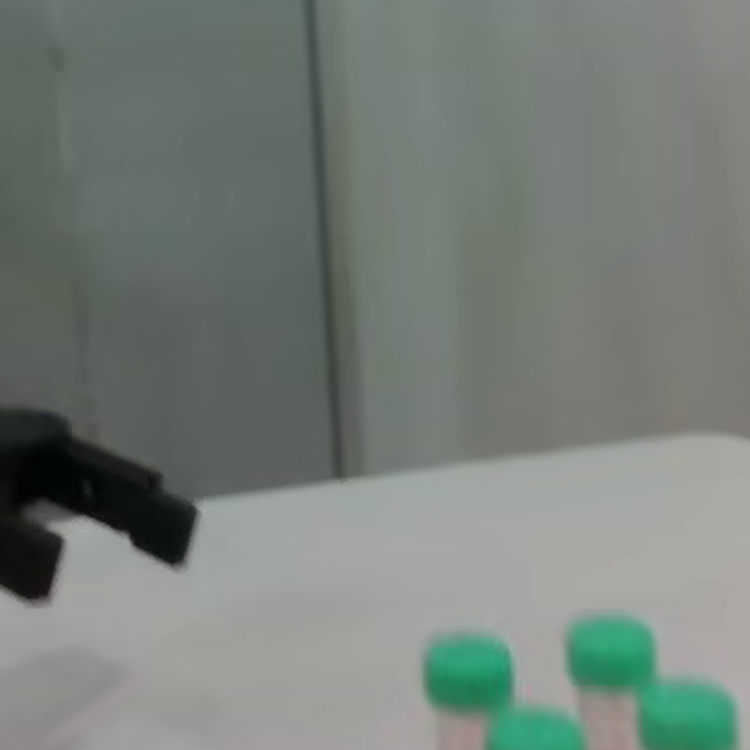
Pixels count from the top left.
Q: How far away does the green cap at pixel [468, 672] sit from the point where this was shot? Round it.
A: 34 cm
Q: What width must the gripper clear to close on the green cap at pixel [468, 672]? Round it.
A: 2 cm
